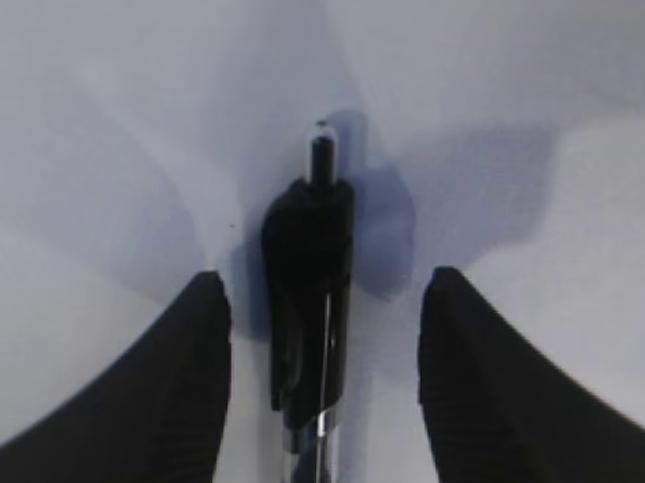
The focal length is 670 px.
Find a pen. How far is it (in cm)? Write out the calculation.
Location: (311, 219)
Opposite edges: (272, 311), (347, 314)
Size in the image = √((347 − 272)² + (314 − 311)²) = 75 px
True size ≈ 1.3 cm
Depth = focal length × true size / size in the image = 670 × 1.3 / 75 = 11.6 cm
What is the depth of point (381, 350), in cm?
13.3
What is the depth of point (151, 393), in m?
0.079
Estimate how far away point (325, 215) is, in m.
0.112
